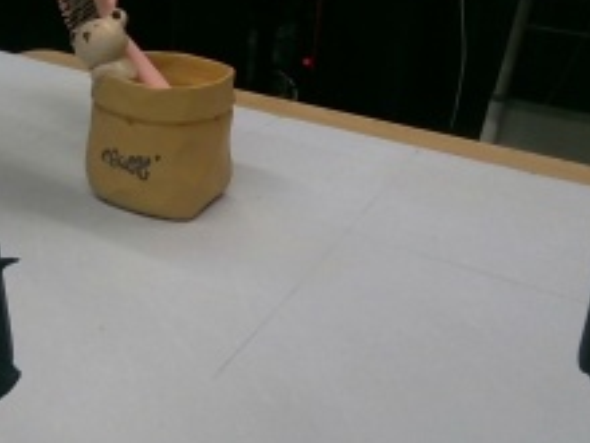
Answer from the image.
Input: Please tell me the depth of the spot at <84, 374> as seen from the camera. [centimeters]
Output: around 21.3 cm
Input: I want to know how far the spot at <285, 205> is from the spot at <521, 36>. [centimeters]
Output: around 144.3 cm
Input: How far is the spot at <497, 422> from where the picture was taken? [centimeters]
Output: around 21.3 cm
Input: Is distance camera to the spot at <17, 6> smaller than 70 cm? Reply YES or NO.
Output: NO
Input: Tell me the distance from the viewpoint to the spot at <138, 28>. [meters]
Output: around 1.525 m
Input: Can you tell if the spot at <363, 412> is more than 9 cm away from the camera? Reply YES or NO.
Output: YES
